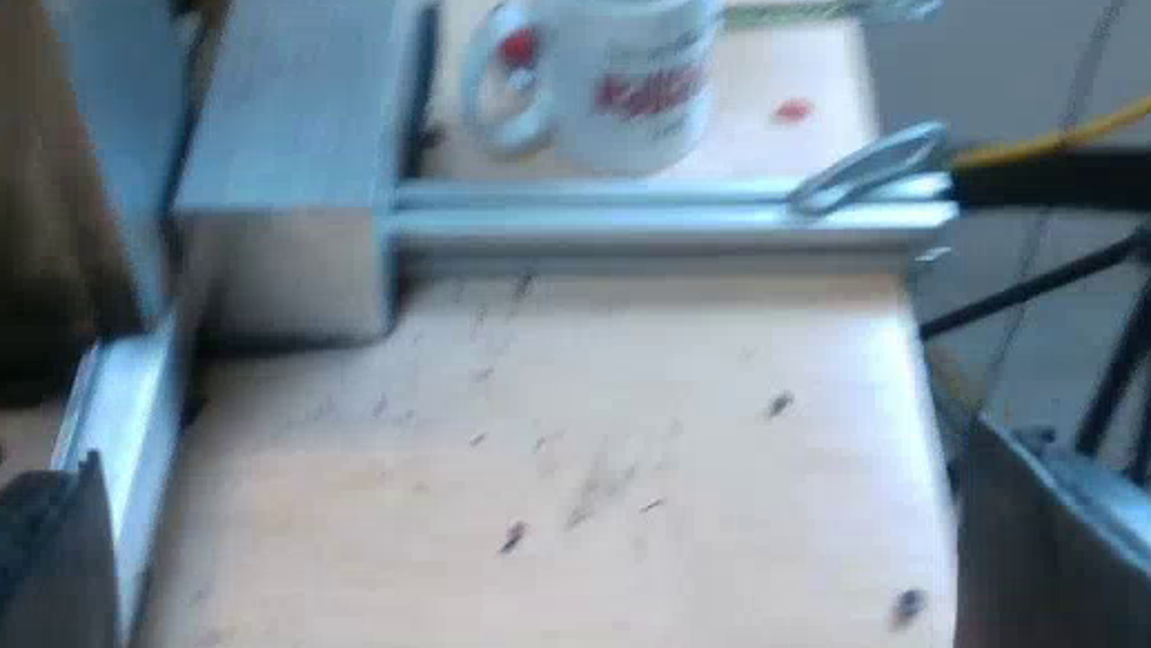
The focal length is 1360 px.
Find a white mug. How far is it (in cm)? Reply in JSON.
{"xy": [622, 18], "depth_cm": 58.1}
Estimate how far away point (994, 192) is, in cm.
168.0
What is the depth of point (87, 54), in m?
0.463
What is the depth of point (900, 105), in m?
1.477
